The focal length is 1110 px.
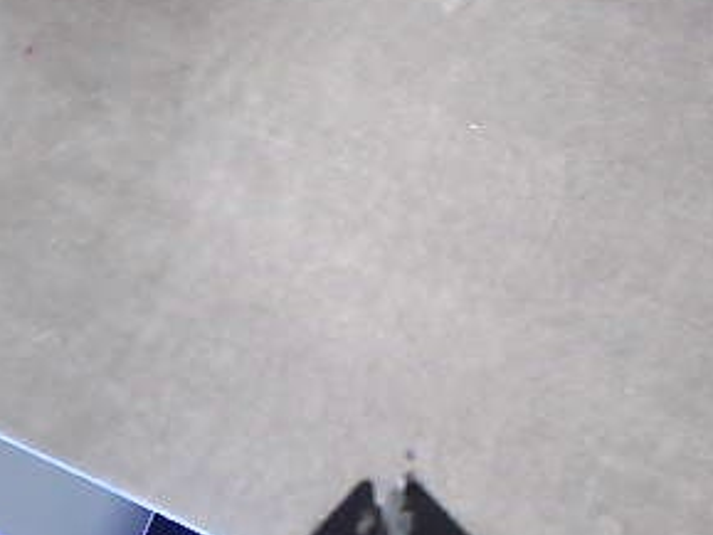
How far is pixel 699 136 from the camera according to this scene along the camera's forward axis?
37.5cm

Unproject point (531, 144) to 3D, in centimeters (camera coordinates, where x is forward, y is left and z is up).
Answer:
(39.2, -6.2, 4.4)

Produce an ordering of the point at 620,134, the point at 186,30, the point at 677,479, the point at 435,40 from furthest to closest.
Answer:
the point at 186,30 > the point at 435,40 > the point at 620,134 > the point at 677,479

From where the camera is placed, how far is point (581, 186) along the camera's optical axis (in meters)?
0.38

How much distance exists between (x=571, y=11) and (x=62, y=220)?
21.1 cm

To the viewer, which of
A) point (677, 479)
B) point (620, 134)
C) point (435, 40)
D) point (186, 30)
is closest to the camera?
point (677, 479)

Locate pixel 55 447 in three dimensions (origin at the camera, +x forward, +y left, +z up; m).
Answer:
(0.428, 0.115, -0.069)

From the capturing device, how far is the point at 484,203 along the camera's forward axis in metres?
0.39

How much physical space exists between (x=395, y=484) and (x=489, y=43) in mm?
162

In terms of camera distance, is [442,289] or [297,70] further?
[297,70]

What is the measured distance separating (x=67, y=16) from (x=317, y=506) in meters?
0.22

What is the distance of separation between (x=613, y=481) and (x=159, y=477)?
166mm

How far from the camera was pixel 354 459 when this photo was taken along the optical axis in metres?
0.39

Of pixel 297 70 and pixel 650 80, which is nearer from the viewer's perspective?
pixel 650 80

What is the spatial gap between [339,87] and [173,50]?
7.2 centimetres

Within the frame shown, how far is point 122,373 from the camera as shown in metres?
0.42

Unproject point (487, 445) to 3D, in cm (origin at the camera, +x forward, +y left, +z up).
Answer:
(37.9, -4.5, -6.1)

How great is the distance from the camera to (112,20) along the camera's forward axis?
453mm

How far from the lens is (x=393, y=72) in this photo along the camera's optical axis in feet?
1.35

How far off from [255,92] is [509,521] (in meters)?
0.19

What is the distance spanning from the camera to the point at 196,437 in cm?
41.1

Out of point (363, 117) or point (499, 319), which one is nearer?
point (499, 319)

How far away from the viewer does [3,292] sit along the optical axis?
1.466 feet
